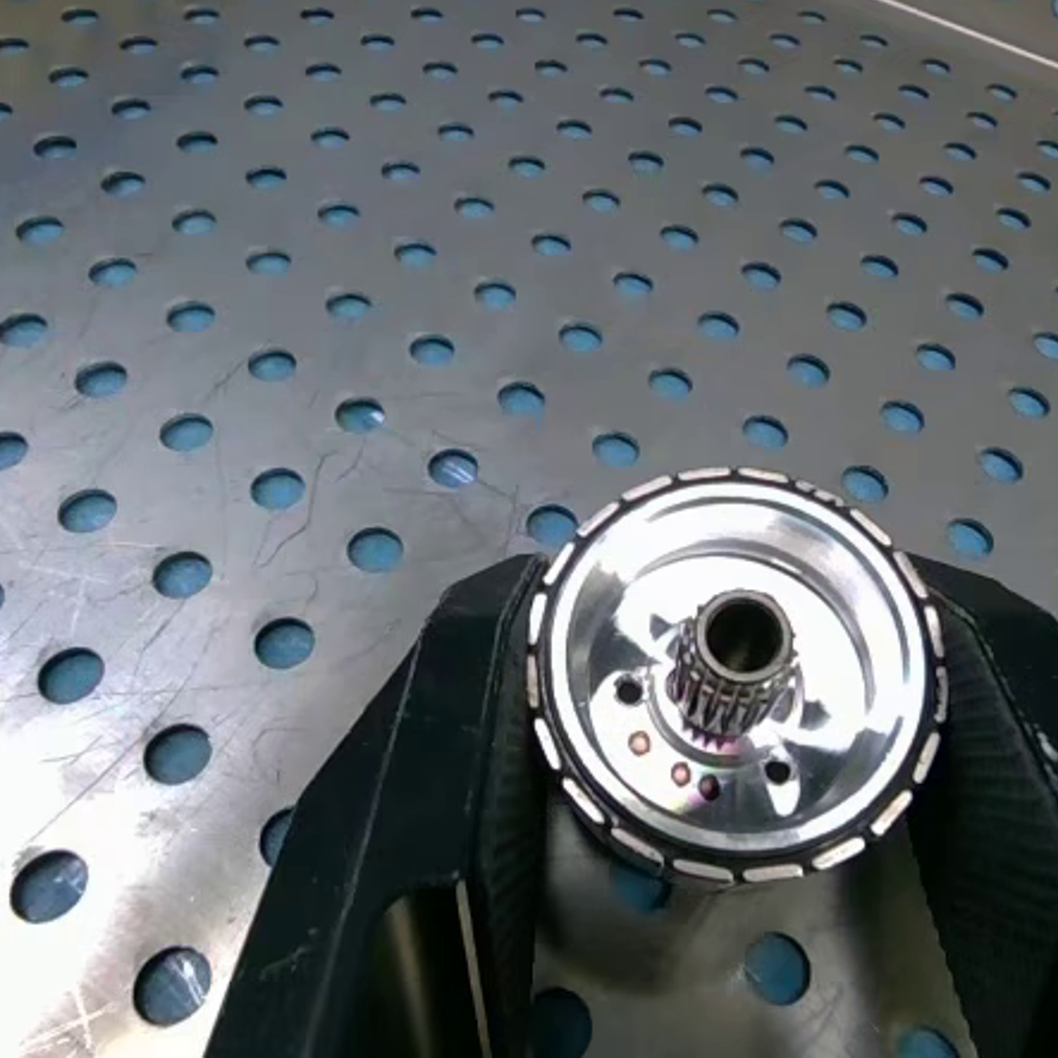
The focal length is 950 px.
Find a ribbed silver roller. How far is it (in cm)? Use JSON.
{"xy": [736, 681], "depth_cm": 7.5}
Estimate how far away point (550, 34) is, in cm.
18.8
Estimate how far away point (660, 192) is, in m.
0.160
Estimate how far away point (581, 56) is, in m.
0.184
